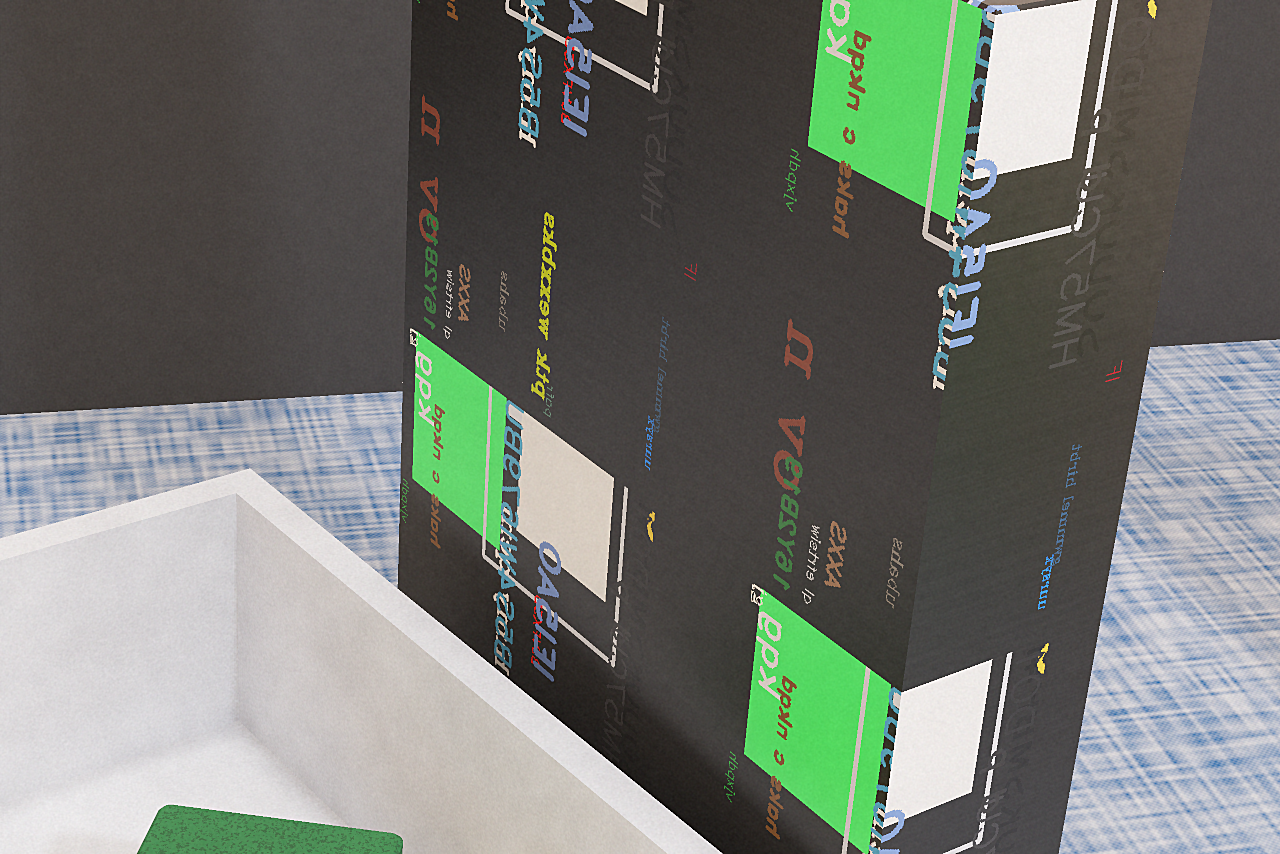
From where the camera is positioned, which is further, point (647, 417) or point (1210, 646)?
point (1210, 646)

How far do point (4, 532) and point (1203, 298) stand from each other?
45.8cm

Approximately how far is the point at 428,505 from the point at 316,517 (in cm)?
17.6

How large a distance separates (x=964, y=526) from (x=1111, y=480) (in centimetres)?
3.9

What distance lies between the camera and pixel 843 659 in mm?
486

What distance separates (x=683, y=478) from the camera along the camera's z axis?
519 mm

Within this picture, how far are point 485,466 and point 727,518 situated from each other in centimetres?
9.7

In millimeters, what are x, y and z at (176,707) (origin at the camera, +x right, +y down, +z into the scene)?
(-125, 76, 662)

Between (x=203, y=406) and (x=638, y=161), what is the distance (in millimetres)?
376

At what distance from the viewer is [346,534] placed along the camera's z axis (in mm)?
777

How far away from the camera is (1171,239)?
3.030ft

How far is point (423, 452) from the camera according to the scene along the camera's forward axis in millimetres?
613

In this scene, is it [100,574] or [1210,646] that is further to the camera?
[1210,646]

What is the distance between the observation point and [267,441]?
829 mm

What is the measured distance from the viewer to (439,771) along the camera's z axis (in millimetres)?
592

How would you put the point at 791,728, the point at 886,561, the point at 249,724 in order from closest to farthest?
the point at 886,561
the point at 791,728
the point at 249,724

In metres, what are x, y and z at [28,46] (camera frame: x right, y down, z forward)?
(-0.194, -0.121, 0.776)

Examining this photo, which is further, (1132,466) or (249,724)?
(1132,466)

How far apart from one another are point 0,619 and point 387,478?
8.43 inches

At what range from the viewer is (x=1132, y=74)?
0.437 m

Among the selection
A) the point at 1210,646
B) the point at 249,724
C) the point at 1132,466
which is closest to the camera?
the point at 249,724

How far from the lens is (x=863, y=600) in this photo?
1.563 ft

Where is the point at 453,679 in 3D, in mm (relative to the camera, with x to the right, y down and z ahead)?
(-44, 59, 575)
